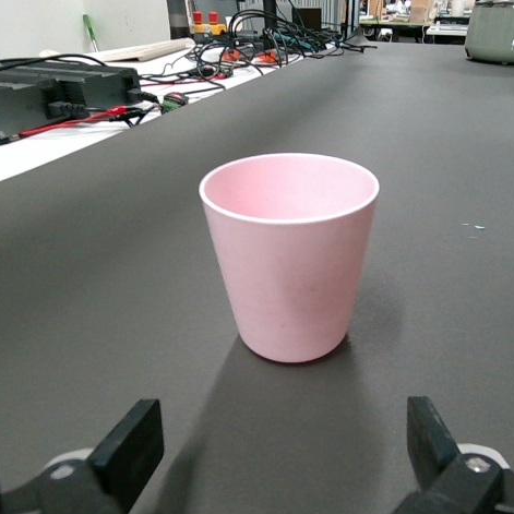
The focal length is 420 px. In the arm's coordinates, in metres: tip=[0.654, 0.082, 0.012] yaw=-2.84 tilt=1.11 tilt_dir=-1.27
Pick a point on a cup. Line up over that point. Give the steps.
Cup: at (287, 255)
Going straight down, the gripper lands at: (287, 438)
Error right in the image ≈ 0.002 m
Error up in the image ≈ 0.030 m
Image right, in the arm's axes = (cos(yaw), sin(yaw)) = (cos(-2.84), sin(-2.84)) = (-0.955, -0.297)
Image up, in the arm's axes = (-sin(yaw), cos(yaw)) = (0.297, -0.955)
Move = error right × image right + error up × image up = 0.002 × (-0.955, -0.297) + 0.030 × (0.297, -0.955) = (0.007, -0.029) m
Target = tip + move = (0.654, 0.082) + (0.007, -0.029) = (0.661, 0.053) m
Distance to move = √(0.007² + (-0.029)²) = 0.030 m
Lined up already (within 0.02 m)? 0.030 ≥ 0.02, so no
